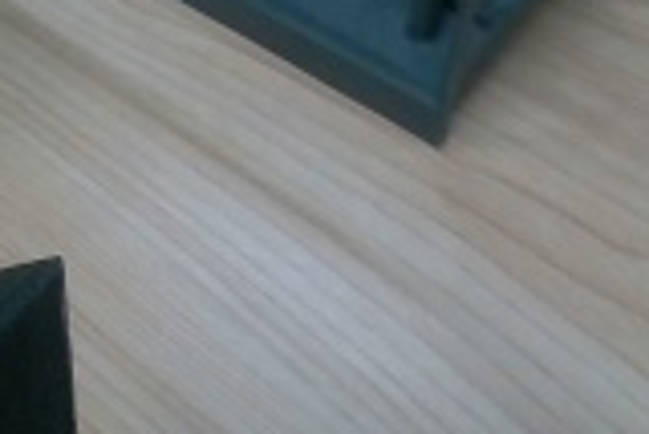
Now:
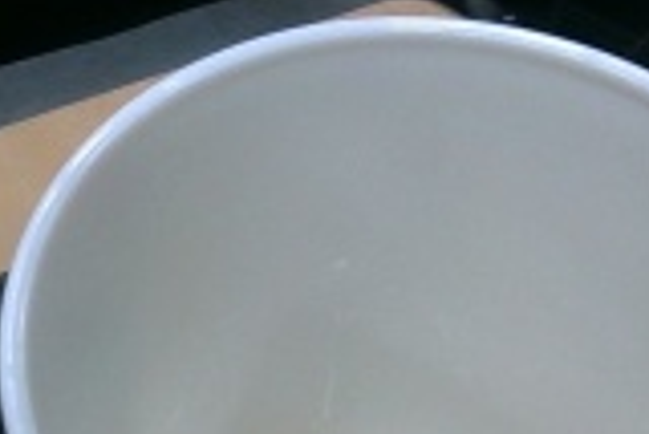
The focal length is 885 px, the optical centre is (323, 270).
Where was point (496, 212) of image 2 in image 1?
out of view
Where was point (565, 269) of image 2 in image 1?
out of view
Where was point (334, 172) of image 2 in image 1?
out of view
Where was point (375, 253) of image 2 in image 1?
out of view
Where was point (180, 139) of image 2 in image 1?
out of view
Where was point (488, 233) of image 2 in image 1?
out of view
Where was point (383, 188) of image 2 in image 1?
out of view
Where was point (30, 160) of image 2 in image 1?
out of view
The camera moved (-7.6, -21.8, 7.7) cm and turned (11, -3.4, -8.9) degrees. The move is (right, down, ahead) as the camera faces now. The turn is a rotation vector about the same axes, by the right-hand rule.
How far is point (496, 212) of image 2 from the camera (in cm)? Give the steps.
In image 1: out of view, so can't triangulate
Estimated depth ≈ 10.3 cm
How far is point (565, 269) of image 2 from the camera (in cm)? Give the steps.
In image 1: out of view, so can't triangulate
Estimated depth ≈ 10.2 cm
